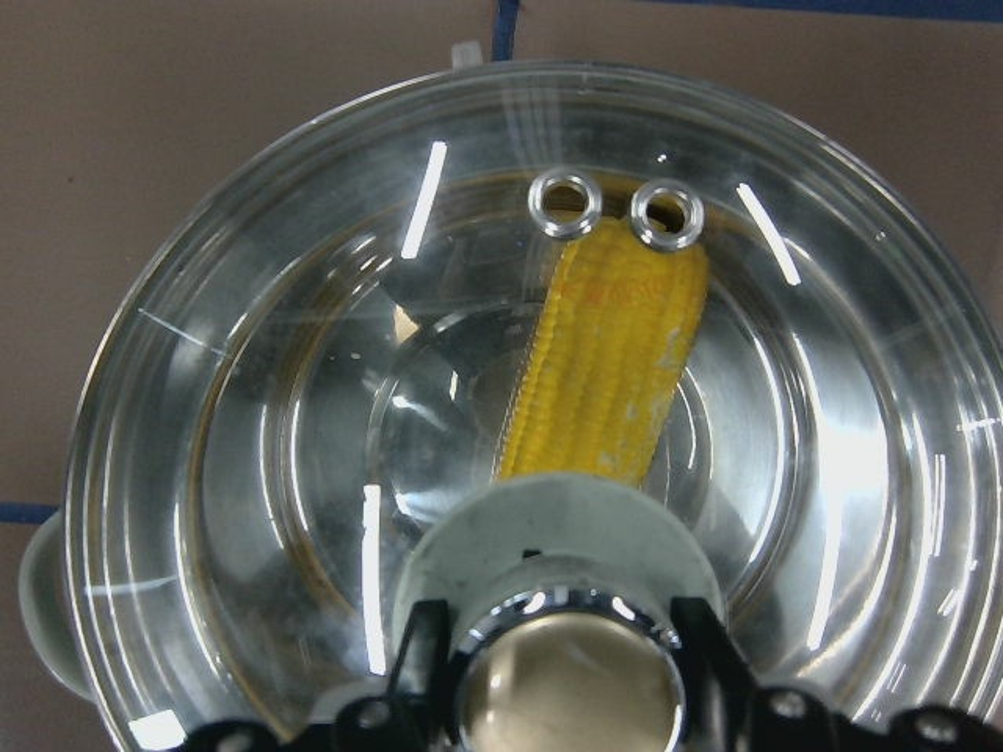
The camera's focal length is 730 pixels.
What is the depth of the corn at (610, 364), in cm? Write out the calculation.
Physical size: about 4.7 cm
Edge pixels: (534, 340), (674, 385)
Size in pixels = sqrt((674 - 534)^2 + (385 - 340)^2) = 147 px
Distance from the camera = focal length * physical size / size in pixels = 730 * 4.7 / 147 = 23.3 cm
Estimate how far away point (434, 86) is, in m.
0.182
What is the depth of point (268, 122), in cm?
30.4
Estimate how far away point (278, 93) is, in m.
0.302
